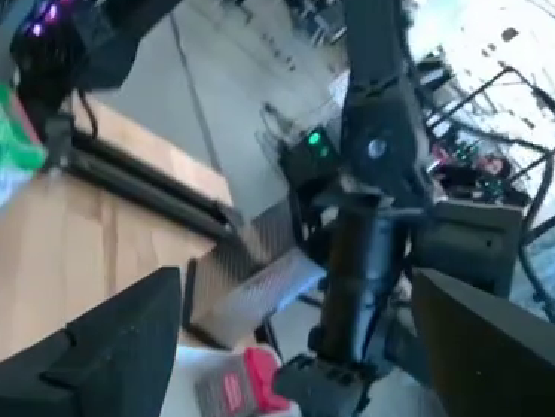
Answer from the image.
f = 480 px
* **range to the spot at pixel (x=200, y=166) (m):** 0.841
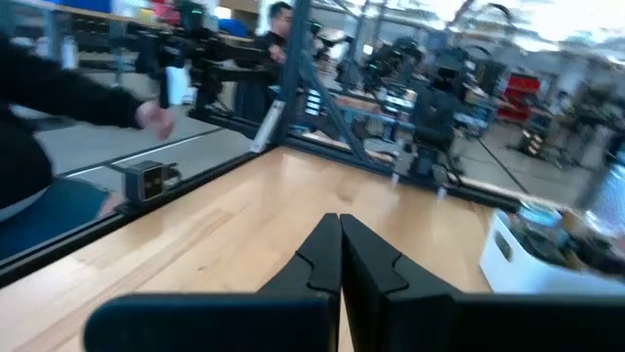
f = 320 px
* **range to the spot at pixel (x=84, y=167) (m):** 2.273
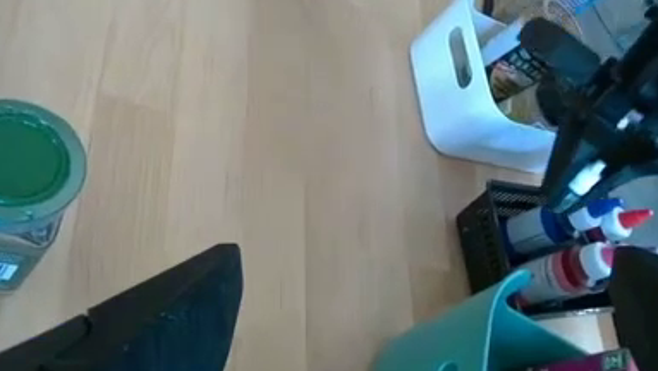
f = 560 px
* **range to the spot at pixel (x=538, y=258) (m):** 0.458
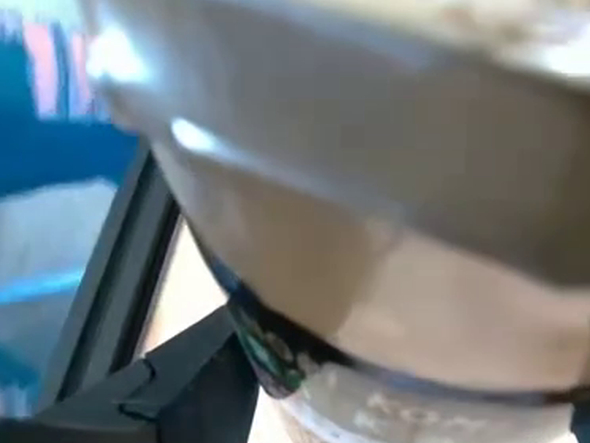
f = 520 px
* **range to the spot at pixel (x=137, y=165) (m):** 0.219
